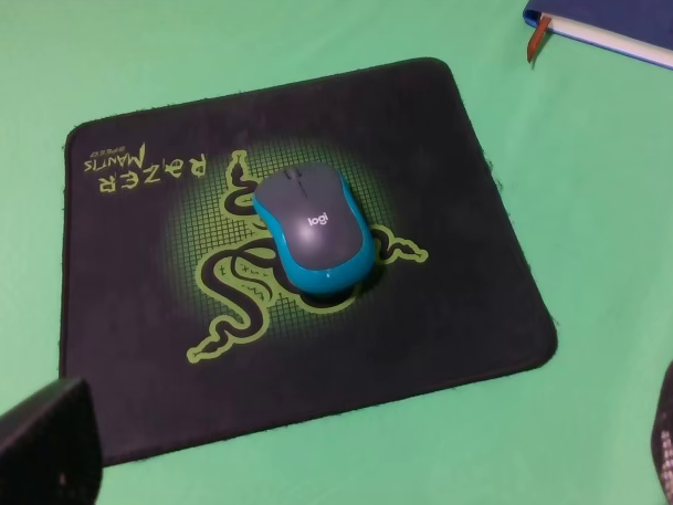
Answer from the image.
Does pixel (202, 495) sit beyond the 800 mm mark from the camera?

No.

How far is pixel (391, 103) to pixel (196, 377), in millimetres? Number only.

222

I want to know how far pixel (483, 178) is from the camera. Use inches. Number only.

16.4

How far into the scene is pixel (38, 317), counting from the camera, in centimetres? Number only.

38.9

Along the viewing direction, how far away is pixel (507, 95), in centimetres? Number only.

45.0

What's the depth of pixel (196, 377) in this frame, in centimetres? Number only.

36.0

